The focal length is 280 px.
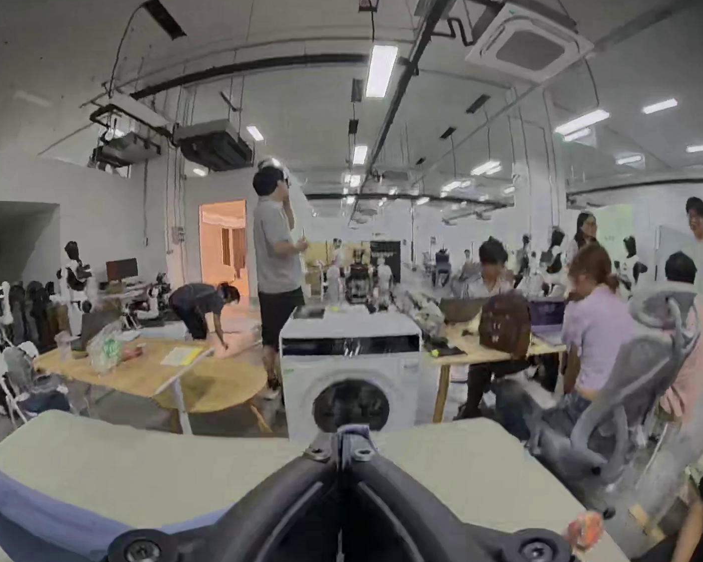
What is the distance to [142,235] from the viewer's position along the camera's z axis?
4851 millimetres

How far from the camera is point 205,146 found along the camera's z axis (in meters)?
4.38

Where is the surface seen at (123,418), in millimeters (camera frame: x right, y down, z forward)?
(-1846, 1064, 1607)

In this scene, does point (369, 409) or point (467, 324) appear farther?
point (467, 324)

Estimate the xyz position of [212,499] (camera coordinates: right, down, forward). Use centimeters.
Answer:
(-35.6, 55.5, 52.0)

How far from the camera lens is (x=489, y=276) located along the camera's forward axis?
1.90 metres

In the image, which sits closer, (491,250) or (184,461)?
(184,461)

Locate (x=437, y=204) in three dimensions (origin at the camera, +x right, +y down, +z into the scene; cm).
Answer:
(241.2, -219.2, 765.0)

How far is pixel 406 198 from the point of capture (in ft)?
25.50

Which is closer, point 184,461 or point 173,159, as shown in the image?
point 184,461

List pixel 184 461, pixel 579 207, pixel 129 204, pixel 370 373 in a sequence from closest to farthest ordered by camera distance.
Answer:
pixel 184 461
pixel 370 373
pixel 129 204
pixel 579 207

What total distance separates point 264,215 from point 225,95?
238.80 inches

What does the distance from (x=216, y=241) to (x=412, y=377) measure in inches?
225.80

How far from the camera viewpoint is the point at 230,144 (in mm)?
4590

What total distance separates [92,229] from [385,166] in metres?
7.34

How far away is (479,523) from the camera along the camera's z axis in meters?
0.44

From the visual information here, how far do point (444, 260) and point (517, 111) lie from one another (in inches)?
176.99

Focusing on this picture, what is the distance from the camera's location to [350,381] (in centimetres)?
113.1

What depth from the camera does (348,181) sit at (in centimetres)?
756.9

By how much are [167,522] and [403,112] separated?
27.960 ft

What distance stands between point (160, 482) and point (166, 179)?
19.887ft

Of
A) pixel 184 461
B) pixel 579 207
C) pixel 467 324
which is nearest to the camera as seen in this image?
pixel 184 461

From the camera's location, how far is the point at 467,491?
0.56 metres
